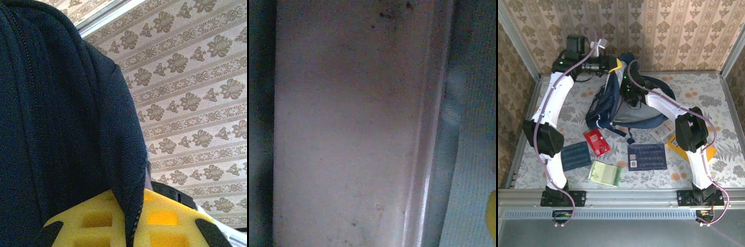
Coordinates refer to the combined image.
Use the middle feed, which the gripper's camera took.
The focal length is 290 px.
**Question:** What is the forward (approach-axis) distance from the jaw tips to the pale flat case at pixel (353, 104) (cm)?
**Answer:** 0.6 cm

